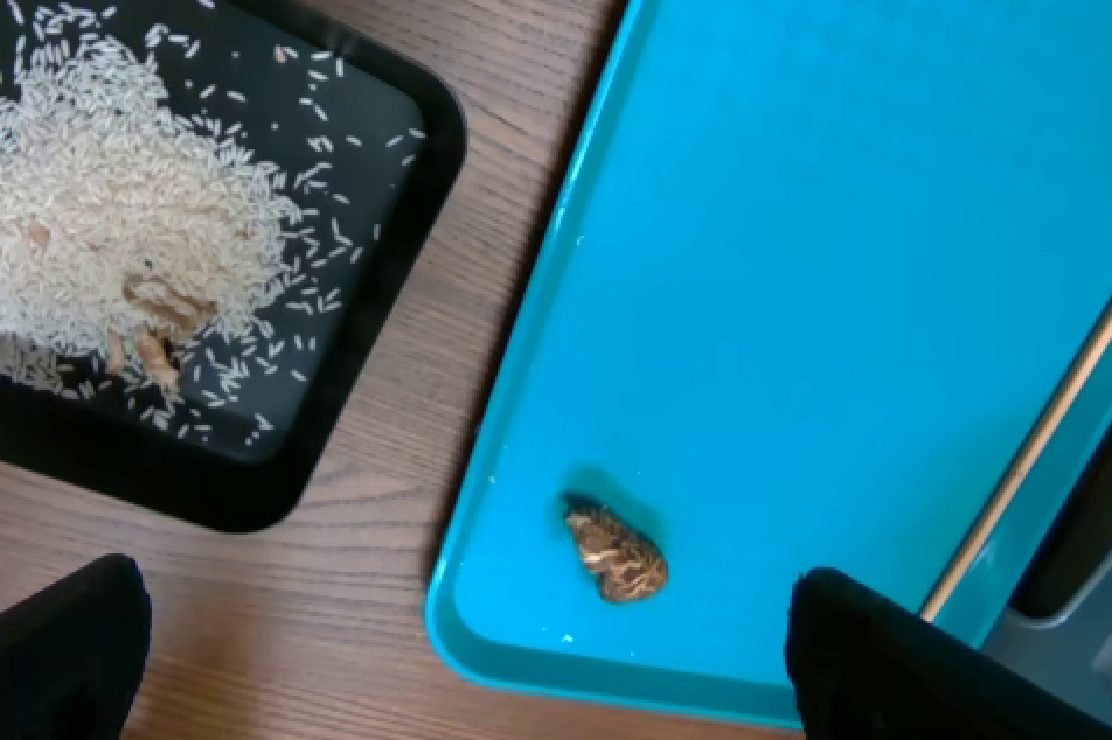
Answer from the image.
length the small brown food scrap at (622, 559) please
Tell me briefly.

1.9 inches or so.

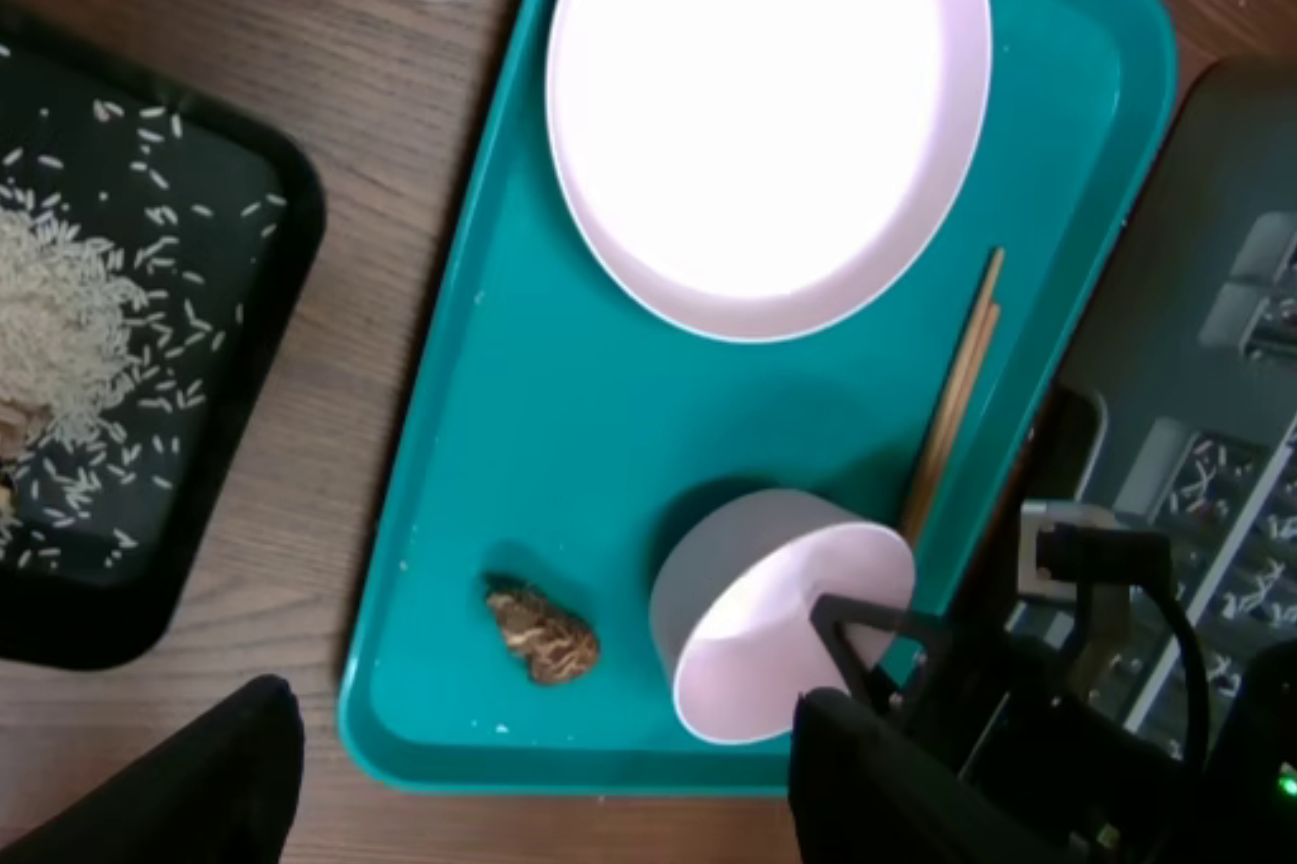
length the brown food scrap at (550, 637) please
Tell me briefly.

2.1 inches or so.

